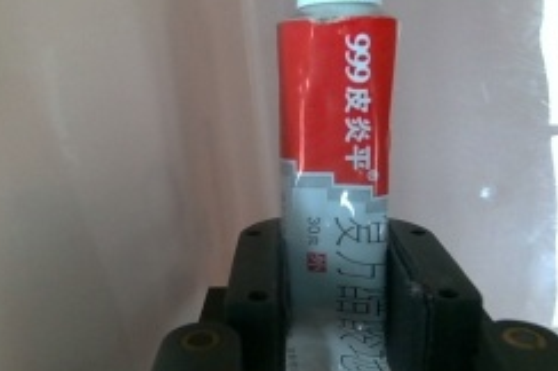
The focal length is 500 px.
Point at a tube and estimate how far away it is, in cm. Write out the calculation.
Pixel: (337, 40)
Endpoints: (284, 231), (385, 231)
Size in pixels = 385 - 284 = 101 px
Real size ~ 1.9 cm
Distance from the camera = focal length * real size / size in pixels = 500 * 1.9 / 101 = 9.4 cm
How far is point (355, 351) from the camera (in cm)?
9.4
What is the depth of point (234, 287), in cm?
8.1
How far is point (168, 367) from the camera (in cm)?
6.6
